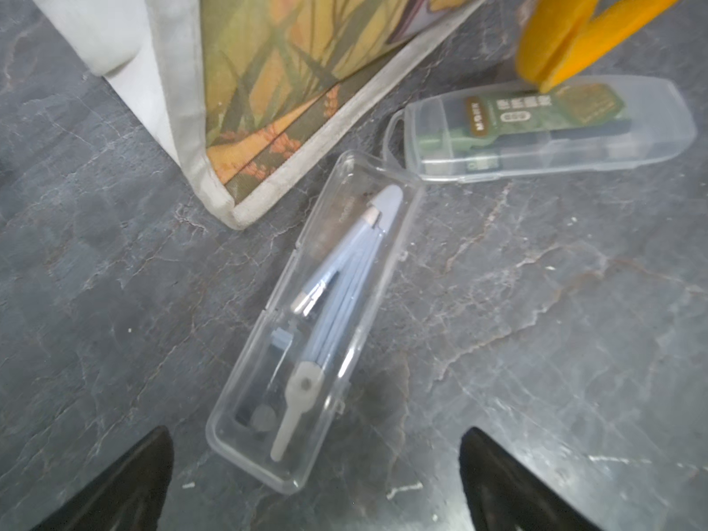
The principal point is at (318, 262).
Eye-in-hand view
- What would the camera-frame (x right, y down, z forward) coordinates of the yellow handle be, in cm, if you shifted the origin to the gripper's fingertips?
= (8.3, -12.2, 0.4)
